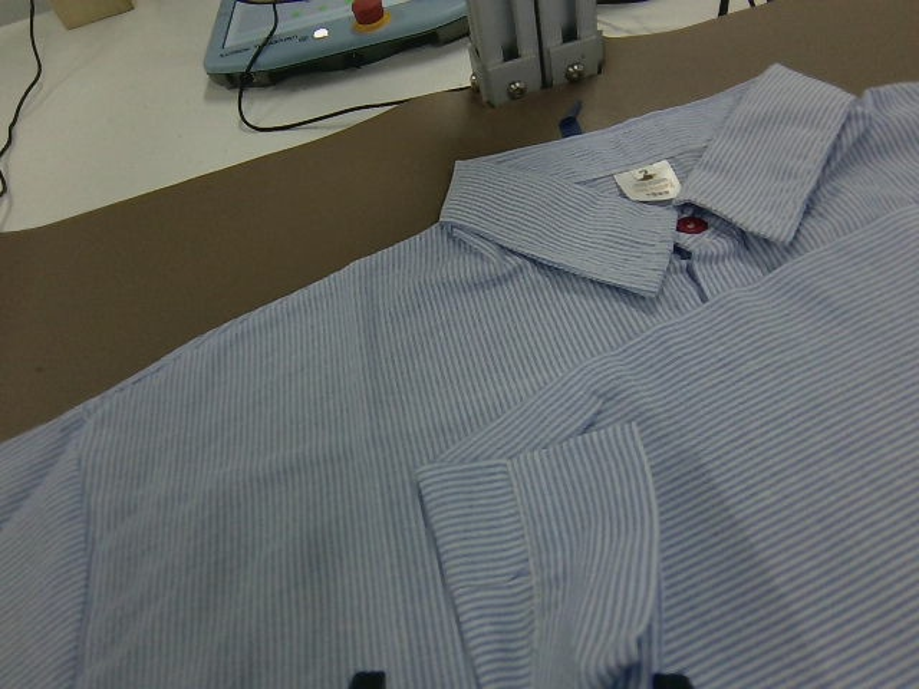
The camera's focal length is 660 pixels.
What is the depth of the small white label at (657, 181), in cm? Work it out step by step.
Actual span: about 2.6 cm
Opposite edges: (623, 192), (677, 176)
Span in pixels = sqrt((677 - 623)^2 + (192 - 176)^2) = 56 px
Distance = focal length * actual span / span in pixels = 660 * 2.6 / 56 = 30.6 cm
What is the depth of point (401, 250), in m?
0.308
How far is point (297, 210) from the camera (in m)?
0.345
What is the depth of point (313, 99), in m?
0.623
